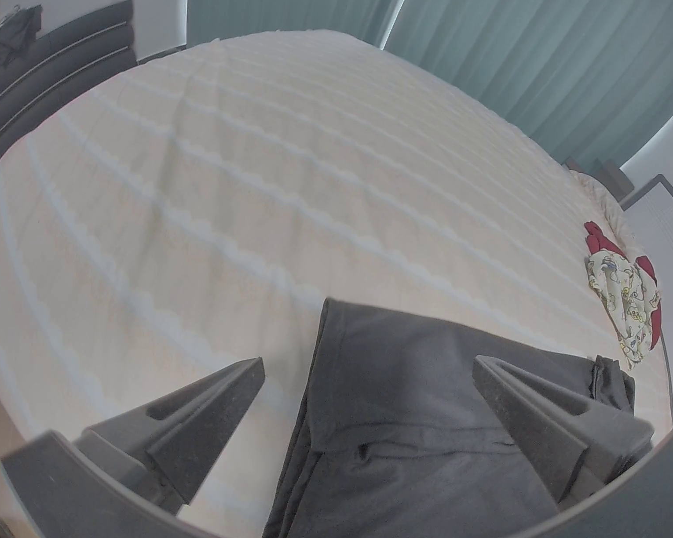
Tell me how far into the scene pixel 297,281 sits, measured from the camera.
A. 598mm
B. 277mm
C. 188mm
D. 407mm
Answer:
C
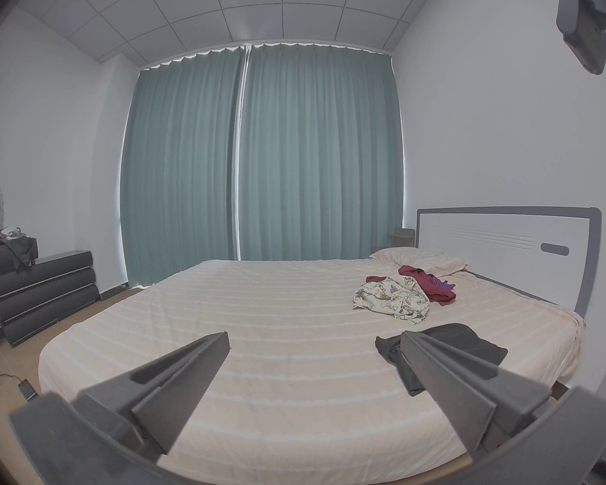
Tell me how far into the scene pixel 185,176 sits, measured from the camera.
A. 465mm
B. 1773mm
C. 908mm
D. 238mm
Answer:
B
